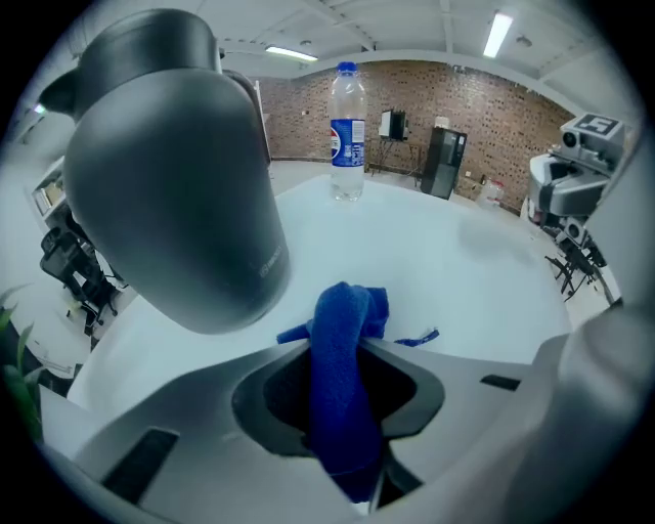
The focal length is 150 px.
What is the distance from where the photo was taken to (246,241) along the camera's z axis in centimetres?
8.1

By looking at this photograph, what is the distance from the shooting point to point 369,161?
9.957 ft

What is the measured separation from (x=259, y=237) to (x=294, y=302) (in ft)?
0.23

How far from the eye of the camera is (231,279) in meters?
0.08

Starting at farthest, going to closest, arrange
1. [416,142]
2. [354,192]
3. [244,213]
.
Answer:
[416,142] > [354,192] > [244,213]

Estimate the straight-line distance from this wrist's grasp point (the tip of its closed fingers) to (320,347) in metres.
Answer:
0.03

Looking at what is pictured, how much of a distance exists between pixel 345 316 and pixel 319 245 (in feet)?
0.38

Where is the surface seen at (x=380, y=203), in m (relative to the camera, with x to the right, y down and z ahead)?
(0.097, -0.108, 0.277)

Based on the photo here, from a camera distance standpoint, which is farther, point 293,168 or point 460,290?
point 293,168

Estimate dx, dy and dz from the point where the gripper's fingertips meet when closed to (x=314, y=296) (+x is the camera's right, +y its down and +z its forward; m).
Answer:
(-0.021, -0.019, 0.031)

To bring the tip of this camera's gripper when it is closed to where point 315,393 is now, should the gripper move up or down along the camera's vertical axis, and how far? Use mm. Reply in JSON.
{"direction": "down", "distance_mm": 21}

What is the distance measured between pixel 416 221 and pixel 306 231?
0.18 meters

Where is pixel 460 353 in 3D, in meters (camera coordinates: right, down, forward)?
(0.107, 0.077, 0.092)

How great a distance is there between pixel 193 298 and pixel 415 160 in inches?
147.44

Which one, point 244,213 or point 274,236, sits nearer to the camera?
point 244,213

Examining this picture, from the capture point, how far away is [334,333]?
0.282ft

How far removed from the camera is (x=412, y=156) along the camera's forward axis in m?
2.57

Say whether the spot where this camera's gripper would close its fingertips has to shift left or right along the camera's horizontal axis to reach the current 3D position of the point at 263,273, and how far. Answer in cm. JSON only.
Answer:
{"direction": "left", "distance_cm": 5.2}

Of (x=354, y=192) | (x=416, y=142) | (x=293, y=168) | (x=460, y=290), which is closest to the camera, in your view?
(x=460, y=290)

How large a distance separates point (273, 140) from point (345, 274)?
4.98m

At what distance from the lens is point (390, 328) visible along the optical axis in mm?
115

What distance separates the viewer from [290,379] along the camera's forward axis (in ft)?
0.21

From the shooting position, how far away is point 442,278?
0.15 m

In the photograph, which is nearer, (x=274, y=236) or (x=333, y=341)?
(x=333, y=341)

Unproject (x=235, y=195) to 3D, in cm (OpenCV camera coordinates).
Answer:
(-4.7, -3.2, 6.8)

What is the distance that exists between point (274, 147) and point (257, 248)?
4.99m

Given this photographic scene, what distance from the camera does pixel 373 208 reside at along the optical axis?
0.26 m
